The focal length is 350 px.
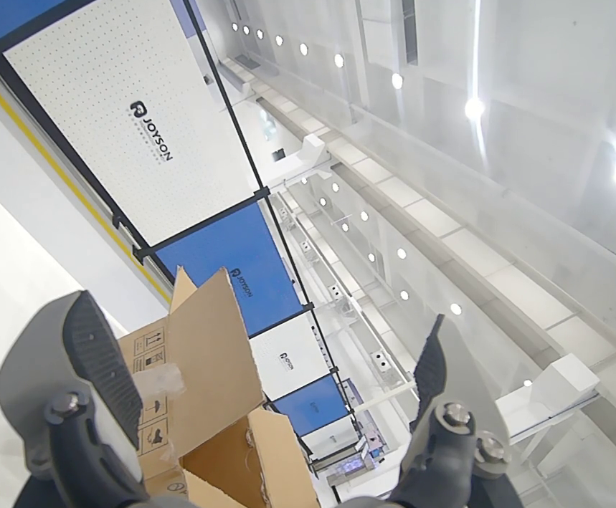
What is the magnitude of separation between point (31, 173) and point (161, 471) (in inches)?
82.52

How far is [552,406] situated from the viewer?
4.699 metres

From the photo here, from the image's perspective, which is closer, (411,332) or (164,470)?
(164,470)

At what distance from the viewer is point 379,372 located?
687.6 centimetres

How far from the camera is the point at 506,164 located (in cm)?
548.7

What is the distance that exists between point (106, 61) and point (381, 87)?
5843 millimetres

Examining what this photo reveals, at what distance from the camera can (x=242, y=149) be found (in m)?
2.543

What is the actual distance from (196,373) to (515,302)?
6.058 m

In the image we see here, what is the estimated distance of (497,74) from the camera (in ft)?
16.500

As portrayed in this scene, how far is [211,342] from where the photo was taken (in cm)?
40.2

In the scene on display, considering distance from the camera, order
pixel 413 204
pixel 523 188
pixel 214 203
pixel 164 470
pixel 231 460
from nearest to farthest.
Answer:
pixel 164 470, pixel 231 460, pixel 214 203, pixel 523 188, pixel 413 204

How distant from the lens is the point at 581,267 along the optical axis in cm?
503.6

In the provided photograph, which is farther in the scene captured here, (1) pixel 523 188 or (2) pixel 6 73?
(1) pixel 523 188

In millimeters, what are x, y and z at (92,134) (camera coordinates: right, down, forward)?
(-1382, -783, 2136)

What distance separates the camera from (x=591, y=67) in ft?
13.154

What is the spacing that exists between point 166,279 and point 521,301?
5.158 m

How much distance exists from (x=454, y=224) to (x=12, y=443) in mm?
6918

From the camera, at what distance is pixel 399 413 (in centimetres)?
647.3

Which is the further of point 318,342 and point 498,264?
point 498,264

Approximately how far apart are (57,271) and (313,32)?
338.69 inches

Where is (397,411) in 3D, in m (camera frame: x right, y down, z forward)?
(1.750, 3.045, 6.486)

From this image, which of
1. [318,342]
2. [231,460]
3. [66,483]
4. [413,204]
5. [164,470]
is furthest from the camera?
[413,204]

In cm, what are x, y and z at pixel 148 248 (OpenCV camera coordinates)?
(-127.9, -5.7, 266.0)
